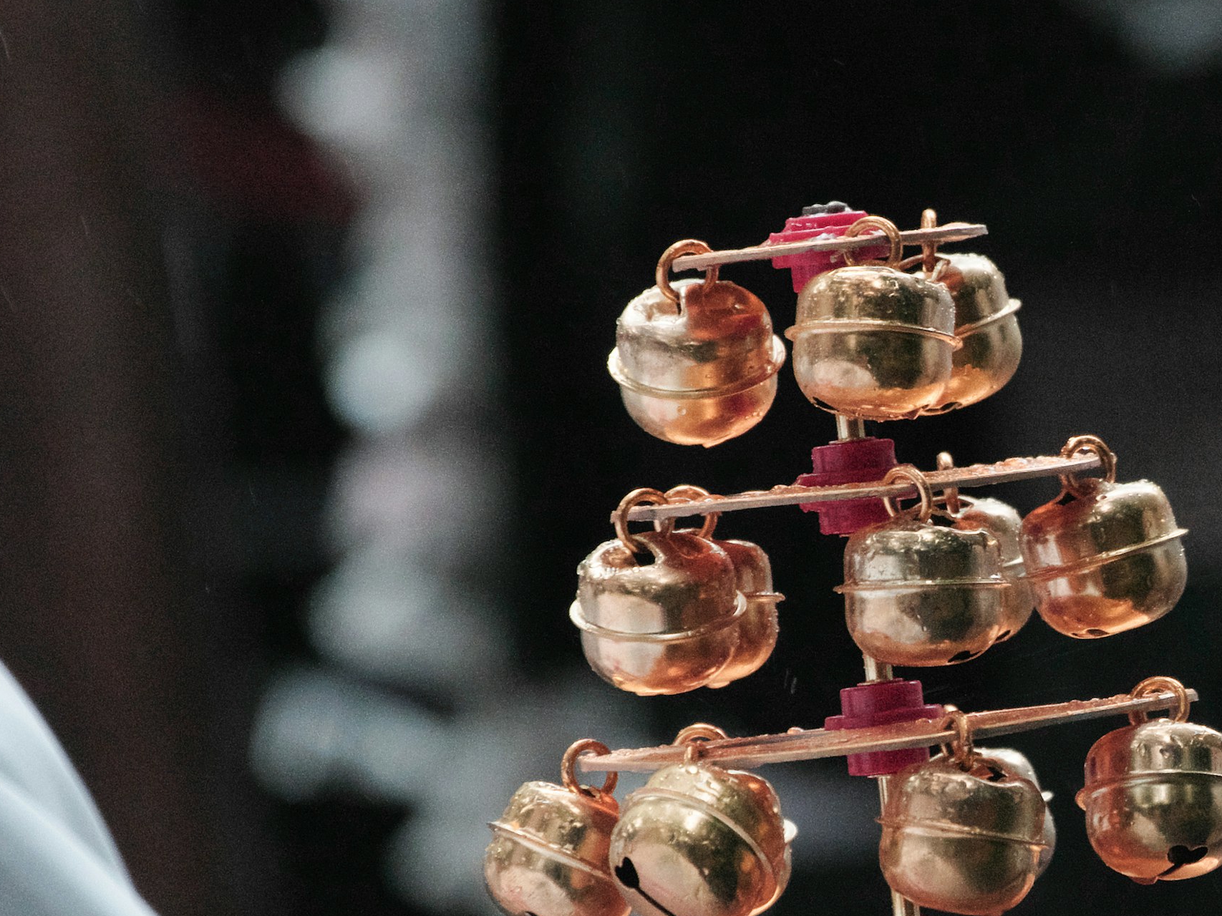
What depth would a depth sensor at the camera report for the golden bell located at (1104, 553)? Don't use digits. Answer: Sixty-eight centimetres.
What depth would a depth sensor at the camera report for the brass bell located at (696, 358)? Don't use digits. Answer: Sixty-seven centimetres.
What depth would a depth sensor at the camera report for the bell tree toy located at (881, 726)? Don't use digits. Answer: Sixty-eight centimetres.
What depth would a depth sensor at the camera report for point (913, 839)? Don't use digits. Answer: Sixty-six centimetres.
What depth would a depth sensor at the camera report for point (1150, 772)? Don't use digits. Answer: Sixty-seven centimetres.
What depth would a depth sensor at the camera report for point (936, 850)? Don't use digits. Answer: Sixty-six centimetres.
